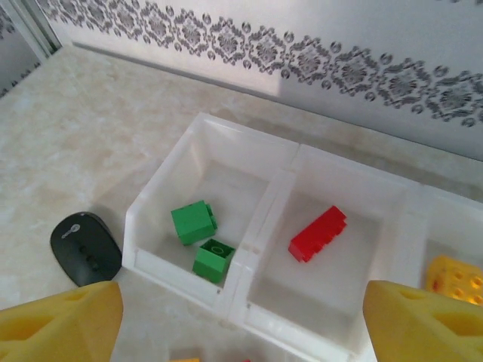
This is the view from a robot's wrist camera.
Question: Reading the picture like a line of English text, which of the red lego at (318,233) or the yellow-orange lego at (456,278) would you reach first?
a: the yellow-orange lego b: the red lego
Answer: b

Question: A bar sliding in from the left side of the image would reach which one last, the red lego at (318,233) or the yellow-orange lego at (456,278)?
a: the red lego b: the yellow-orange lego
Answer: b

